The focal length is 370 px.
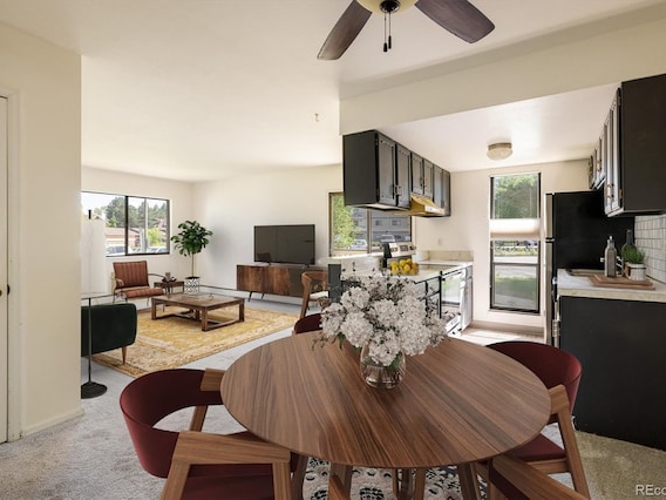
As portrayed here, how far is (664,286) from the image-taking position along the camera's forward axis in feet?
7.99

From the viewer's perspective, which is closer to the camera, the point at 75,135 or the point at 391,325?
the point at 391,325

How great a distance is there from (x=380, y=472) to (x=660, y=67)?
2.85m

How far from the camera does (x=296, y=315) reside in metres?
6.13

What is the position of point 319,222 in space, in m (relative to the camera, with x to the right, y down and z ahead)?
(-0.25, -0.52, 6.92)

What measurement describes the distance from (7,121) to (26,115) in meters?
0.11

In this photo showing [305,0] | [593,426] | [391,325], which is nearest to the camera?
[391,325]

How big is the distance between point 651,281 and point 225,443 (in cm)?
318

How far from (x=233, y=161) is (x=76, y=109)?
3704 mm

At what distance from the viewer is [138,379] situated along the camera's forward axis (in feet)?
4.40

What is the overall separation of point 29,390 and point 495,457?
2789 mm

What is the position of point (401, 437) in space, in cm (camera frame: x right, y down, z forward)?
(18, 49, 96)

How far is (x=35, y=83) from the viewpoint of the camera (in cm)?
240

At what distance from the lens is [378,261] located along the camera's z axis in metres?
4.44

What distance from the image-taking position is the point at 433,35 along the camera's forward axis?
2.31 meters

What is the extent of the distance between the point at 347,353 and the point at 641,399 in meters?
1.94

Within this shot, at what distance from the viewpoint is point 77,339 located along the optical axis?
264 centimetres

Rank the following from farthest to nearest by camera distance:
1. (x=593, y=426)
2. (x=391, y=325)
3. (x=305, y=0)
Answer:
1. (x=593, y=426)
2. (x=305, y=0)
3. (x=391, y=325)

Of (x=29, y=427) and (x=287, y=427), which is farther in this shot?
(x=29, y=427)

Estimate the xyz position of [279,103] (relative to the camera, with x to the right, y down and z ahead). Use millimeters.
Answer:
(-513, -1408, 3548)

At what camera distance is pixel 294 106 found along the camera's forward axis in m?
3.60

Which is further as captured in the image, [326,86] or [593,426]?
[326,86]

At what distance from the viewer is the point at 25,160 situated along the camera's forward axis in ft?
7.68
